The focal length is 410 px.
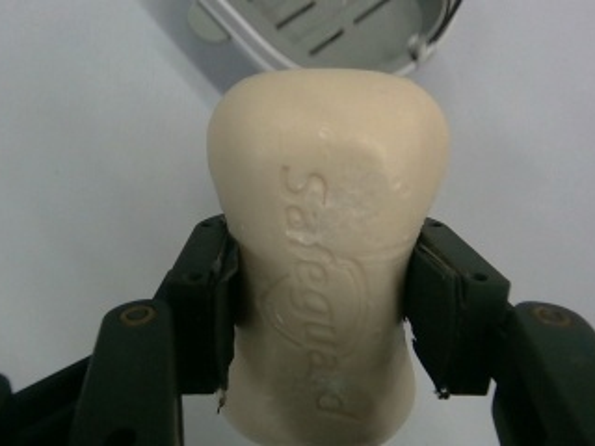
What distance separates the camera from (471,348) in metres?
0.073

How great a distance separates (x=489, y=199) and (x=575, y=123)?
57 millimetres

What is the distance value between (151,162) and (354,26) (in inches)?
4.54

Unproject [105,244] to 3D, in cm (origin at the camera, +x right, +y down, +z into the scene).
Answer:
(-9.0, 1.0, 18.5)

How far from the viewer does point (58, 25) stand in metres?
0.193

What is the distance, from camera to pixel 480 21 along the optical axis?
200 mm

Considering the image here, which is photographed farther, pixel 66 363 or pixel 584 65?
pixel 584 65

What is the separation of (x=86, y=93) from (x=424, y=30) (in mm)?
164

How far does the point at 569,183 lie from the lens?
7.67 inches

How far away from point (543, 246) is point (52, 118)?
0.240 metres

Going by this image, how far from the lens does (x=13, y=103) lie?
0.189m

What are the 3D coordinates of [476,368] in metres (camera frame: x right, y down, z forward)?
(0.032, 0.026, 0.074)

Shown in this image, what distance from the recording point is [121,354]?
0.057m

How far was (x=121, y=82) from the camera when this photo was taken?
0.192 m

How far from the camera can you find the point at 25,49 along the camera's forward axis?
19.1cm
